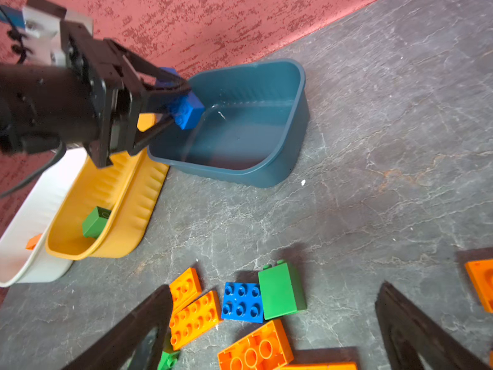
In this image, the farther of the yellow tub @ <125, 198> and the green lego @ <282, 293> from the gripper's fingertips is the yellow tub.
To come in line with the gripper, the blue brick @ <243, 300> has to travel across the image to the right.
To reach the yellow tub @ <125, 198>, the orange lego @ <261, 351> would have to move horizontally in the image, toward the left.
The depth of the orange lego @ <261, 351> relative to the yellow tub @ <125, 198>, from the camera's perspective: closer.
In image terms, the vertical direction the blue brick @ <243, 300> must move to reach the yellow tub @ <125, 198> is up.
For the yellow tub @ <125, 198> versus the orange lego @ <261, 351> in the camera frame, the vertical direction is up.
